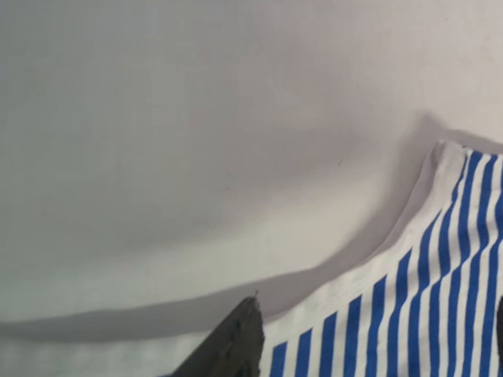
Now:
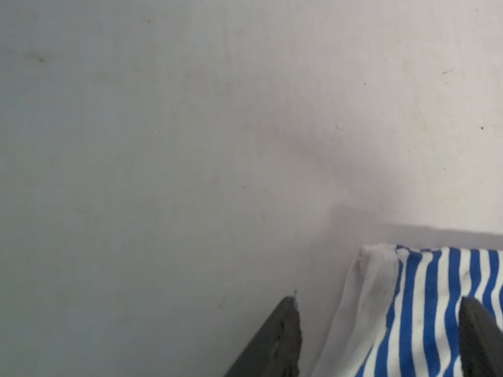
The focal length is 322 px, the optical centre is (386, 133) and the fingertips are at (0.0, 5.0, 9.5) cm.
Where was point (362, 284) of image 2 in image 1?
[436, 166]
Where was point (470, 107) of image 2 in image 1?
out of view
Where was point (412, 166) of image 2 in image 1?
[480, 89]
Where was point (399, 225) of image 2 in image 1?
[466, 132]
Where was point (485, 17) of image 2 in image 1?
out of view
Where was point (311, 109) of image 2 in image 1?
[405, 35]
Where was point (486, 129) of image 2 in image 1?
out of view
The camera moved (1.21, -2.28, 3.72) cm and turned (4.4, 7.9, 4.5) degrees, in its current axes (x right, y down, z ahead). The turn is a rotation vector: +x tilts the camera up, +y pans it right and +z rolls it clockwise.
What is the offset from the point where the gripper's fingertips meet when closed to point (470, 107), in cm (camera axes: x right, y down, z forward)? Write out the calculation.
In image 1: out of view, so can't triangulate
Depth ≈ 14.2 cm
Right of the camera = (x - centre x) * depth / focal length = (470 - 386) * 14.2 / 322 = 3.7 cm
Down from the camera = (y - centre y) * depth / focal length = (107 - 133) * 14.2 / 322 = -1.1 cm
From the fingertips = (right, down, depth) - fingertips = (3.7, -1.1, 14.2) - (0.0, 5.0, 9.5) = (3.7, -6.1, 4.7) cm
Would closing now pinch that exact spot? no
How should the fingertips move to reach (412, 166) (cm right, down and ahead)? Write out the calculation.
In image 1: (480, 89)
Lens distortion: small
Without the rotation = (480, 89) rotated by (-4.4, -7.9, -4.5) degrees = (430, 110)
Shift in y = 110 - 166 = -56 px
Pixels from centre = 110 - 133 = -23 px
Depth = (focal length * move down - pixels from centre * move ahead) / shift = (322 * (-2.28) - (-23) * 3.72) / (-56) = (-734.16 - (-85.56)) / (-56) = -648.6 / (-56) = 11.6 cm
Right of the camera = (x - centre x) * depth / focal length = (412 - 386) * 11.6 / 322 = 0.9 cm
Down from the camera = (y - centre y) * depth / focal length = (166 - 133) * 11.6 / 322 = 1.2 cm
From the fingertips = (right, down, depth) - fingertips = (0.9, 1.2, 11.6) - (0.0, 5.0, 9.5) = (0.9, -3.8, 2.1) cm
Would closing now pinch that exact spot? no
